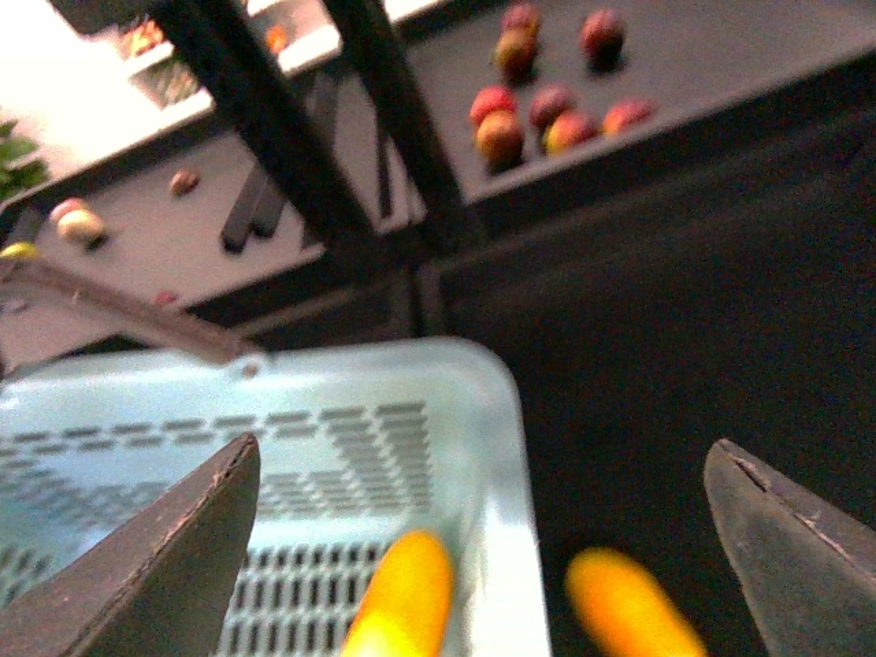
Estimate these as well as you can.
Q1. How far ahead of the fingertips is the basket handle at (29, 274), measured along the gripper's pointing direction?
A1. approx. 11.9 cm

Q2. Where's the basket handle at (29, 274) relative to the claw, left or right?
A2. left

